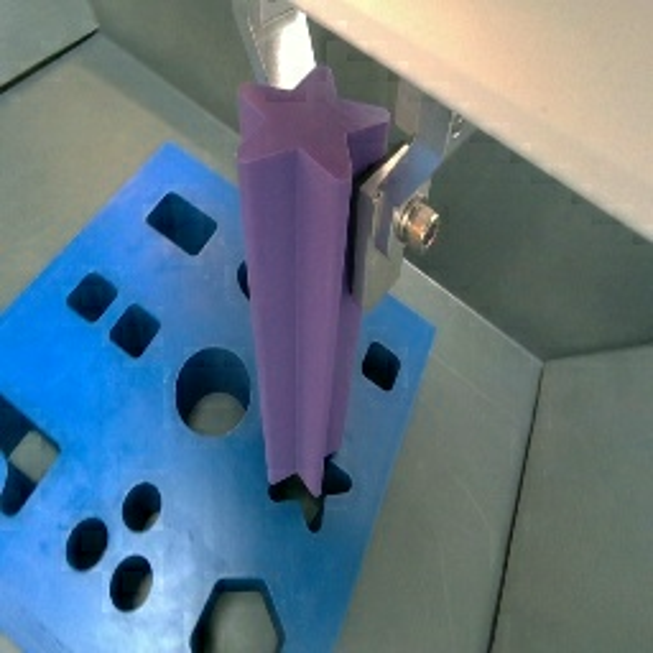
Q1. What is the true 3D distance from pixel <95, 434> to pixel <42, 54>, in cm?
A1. Best guess: 33.0 cm.

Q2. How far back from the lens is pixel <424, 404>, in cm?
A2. I'd say 30.9 cm.

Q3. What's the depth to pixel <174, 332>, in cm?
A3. 24.1 cm from the camera.

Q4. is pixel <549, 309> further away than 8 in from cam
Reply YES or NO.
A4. YES

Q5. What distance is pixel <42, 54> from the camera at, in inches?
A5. 15.0 in, roughly.

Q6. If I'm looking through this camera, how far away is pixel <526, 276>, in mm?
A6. 321 mm from the camera.

